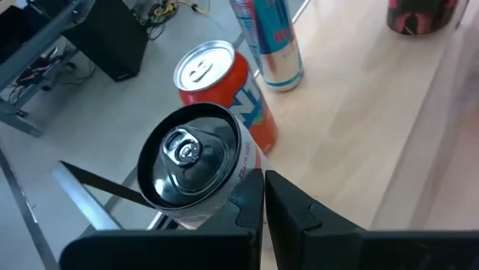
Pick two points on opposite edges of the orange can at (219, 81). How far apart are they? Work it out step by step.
Real span ≈ 9.6 cm
Opposite edges: (181, 58), (270, 112)
Apparent span = √((270 - 181)² + (112 - 58)²) = 104 px
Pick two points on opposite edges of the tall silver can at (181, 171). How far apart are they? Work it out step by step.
Real span ≈ 5.5 cm
Opposite edges: (147, 200), (241, 123)
Apparent span = √((241 - 147)² + (200 - 123)²) = 122 px
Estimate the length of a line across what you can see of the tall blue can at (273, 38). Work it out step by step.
Real span ≈ 4.8 cm
Opposite edges: (250, 48), (293, 31)
Apparent span = √((293 - 250)² + (48 - 31)²) = 46 px
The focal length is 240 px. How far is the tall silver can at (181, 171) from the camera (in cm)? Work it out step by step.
Depth = focal length · real span / apparent span = 240 · 5.5 / 122 = 10.8 cm
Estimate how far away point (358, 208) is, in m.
0.214
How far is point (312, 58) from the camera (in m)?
0.321
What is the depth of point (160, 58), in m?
2.158
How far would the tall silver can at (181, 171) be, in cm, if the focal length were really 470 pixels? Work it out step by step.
Depth = focal length · real span / apparent span = 470 · 5.5 / 122 = 21.2 cm
